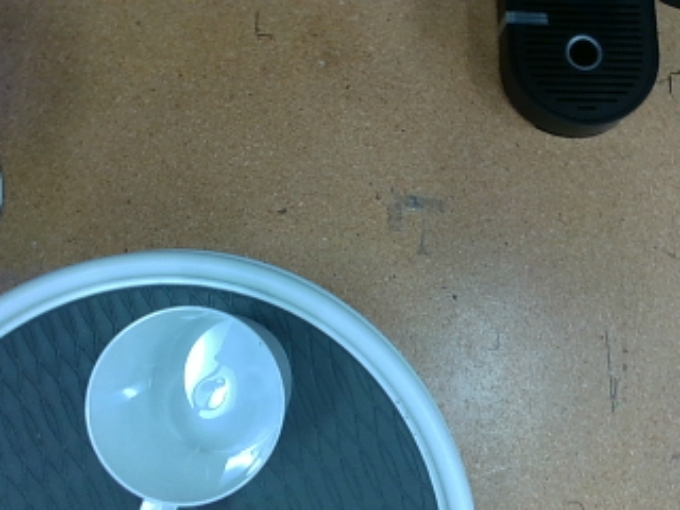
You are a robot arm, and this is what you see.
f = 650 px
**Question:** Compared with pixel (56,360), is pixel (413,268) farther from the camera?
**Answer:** yes

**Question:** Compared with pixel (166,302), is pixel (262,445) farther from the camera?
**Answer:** no

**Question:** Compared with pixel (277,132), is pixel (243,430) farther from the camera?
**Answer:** no

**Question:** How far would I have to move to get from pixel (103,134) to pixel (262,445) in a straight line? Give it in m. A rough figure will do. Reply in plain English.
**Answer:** distance from pixel (103,134) to pixel (262,445) is roughly 0.33 m

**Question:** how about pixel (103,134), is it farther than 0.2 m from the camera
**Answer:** yes

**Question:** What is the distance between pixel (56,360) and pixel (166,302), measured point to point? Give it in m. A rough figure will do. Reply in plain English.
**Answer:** Straight-line distance, pixel (56,360) to pixel (166,302): 0.06 m.

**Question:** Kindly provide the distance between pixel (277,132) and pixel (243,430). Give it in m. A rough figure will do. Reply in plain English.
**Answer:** The actual distance between pixel (277,132) and pixel (243,430) is close to 0.28 m.

